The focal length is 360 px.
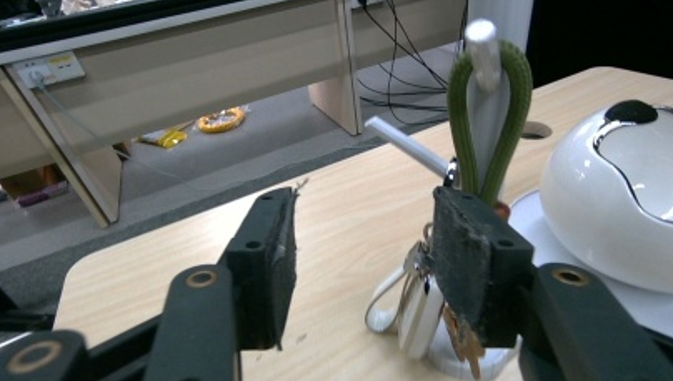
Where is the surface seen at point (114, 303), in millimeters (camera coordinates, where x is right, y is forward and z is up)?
(-198, 319, -101)

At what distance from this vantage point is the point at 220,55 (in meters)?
1.373

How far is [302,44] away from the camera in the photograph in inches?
57.95

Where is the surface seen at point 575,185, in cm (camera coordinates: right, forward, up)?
(15.1, 22.7, 0.3)

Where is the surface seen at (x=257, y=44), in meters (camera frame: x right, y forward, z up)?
(-0.308, 1.403, 0.571)

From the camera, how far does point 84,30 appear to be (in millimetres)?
1123

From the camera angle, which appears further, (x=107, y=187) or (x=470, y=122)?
(x=107, y=187)

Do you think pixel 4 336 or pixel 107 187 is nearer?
pixel 4 336

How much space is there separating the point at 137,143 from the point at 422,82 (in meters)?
1.703

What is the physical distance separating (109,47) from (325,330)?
1.351 metres

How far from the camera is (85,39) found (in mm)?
1131

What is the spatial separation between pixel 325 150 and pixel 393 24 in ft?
2.130

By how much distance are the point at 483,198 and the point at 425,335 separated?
0.101m

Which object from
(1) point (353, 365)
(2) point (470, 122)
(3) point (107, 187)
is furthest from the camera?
(3) point (107, 187)

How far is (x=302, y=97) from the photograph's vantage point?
235.7cm

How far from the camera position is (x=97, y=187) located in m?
1.460

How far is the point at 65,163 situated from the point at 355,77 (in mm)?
1215

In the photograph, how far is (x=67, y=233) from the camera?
1501mm

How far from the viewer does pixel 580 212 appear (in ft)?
0.745

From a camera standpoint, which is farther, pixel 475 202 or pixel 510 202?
pixel 510 202

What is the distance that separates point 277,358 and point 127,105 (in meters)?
1.377

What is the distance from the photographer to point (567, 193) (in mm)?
233

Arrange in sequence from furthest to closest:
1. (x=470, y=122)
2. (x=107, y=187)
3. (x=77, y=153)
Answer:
1. (x=107, y=187)
2. (x=77, y=153)
3. (x=470, y=122)
